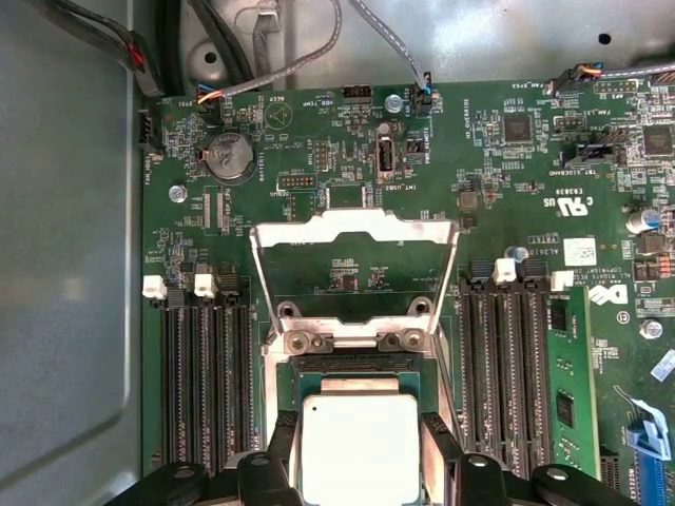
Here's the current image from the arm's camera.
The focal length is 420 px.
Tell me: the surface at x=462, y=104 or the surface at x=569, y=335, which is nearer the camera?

surface at x=569, y=335

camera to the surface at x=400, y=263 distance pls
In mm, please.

175

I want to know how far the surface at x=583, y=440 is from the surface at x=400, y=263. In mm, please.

90

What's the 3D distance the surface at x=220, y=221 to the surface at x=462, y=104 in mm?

115

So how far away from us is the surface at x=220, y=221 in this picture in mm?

179

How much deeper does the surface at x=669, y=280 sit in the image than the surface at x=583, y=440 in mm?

29

